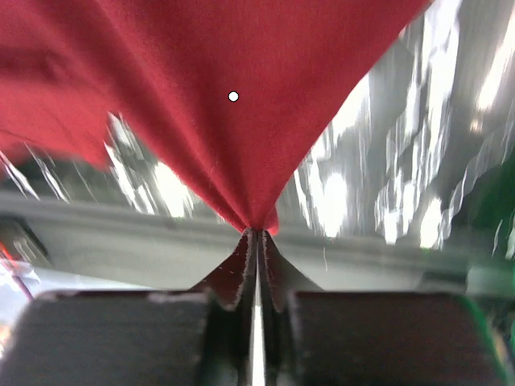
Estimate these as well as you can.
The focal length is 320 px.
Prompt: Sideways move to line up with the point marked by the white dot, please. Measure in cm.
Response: Left by 1.4 cm

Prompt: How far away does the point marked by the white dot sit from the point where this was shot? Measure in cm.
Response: 19.3 cm

